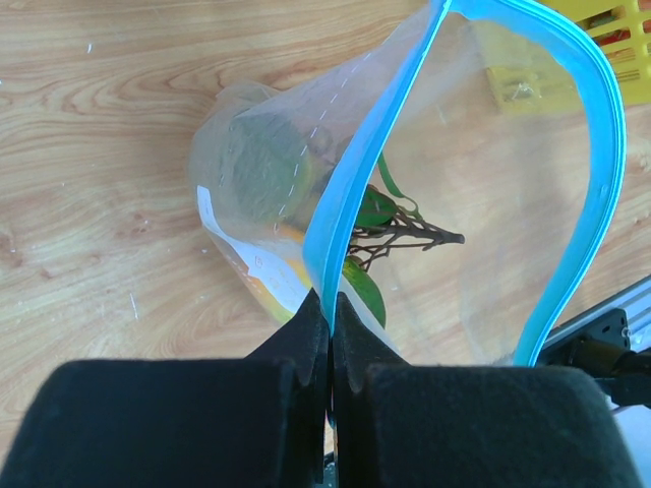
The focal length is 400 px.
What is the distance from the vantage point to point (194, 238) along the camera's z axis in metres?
0.334

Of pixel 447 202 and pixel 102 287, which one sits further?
pixel 447 202

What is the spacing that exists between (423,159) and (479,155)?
7.5 centimetres

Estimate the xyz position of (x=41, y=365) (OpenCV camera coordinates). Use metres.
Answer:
(-0.222, 0.090, 0.300)

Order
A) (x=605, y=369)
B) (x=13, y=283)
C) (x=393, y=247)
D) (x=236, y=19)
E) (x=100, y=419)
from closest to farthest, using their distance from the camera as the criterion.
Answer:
1. (x=100, y=419)
2. (x=13, y=283)
3. (x=236, y=19)
4. (x=393, y=247)
5. (x=605, y=369)

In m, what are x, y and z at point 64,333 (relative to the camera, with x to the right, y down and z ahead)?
(-0.207, 0.067, 0.304)

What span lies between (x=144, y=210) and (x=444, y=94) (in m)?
0.314

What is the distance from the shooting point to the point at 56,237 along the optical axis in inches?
11.67

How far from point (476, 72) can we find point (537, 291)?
0.272 m

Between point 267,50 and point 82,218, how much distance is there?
205 millimetres

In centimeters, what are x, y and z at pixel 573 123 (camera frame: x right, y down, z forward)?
(30.2, -15.5, 49.1)

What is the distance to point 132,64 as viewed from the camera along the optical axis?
1.000 ft

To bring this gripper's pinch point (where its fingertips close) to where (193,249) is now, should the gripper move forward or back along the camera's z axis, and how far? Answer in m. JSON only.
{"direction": "forward", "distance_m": 0.185}

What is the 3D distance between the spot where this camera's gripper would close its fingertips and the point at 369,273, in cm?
25.4

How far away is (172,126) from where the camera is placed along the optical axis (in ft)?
1.050

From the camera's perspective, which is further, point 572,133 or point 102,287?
point 572,133

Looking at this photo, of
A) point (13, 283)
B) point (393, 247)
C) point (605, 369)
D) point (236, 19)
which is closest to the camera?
point (13, 283)

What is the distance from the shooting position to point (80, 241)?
303mm

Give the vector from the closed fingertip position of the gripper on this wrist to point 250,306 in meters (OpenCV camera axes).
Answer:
(-0.072, 0.035, 0.209)

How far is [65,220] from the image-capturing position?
298mm

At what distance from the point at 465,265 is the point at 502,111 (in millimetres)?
180

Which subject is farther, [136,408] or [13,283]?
[13,283]

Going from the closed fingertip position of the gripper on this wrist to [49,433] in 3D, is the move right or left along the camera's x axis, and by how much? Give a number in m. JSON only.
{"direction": "left", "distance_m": 0.021}

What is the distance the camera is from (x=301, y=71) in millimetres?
356

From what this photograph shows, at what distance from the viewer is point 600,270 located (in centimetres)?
53.6

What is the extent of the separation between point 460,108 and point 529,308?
25.9 centimetres

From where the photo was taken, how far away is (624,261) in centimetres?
55.4
